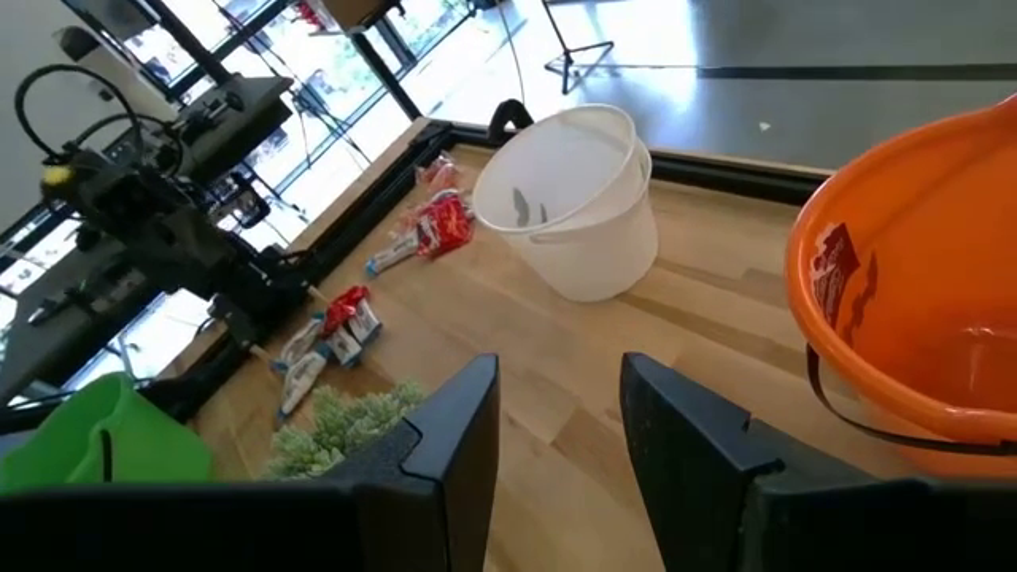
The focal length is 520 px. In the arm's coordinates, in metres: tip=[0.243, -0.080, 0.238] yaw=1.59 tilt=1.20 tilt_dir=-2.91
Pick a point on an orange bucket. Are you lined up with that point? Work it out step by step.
Orange bucket: at (901, 270)
Going straight down, the gripper lands: below the image
Offset right in the image: about 0.128 m
Offset up in the image: about 0.148 m
Image right, in the arm's axes = (cos(yaw), sin(yaw)) = (cos(1.59), sin(1.59)) = (-0.019, 1.000)
Image up, in the arm's axes = (-sin(yaw), cos(yaw)) = (-1.000, -0.019)
Move = offset right * image right + offset up * image up = 0.128 * (-0.019, 1.000) + 0.148 * (-1.000, -0.019) = (-0.150, 0.125) m
Target = tip + move = (0.243, -0.080) + (-0.150, 0.125) = (0.093, 0.045) m
Distance to move = sqrt((-0.150)^2 + 0.125^2) = 0.195 m
Lined up (within 0.02 m)? 0.195 >= 0.02, so no
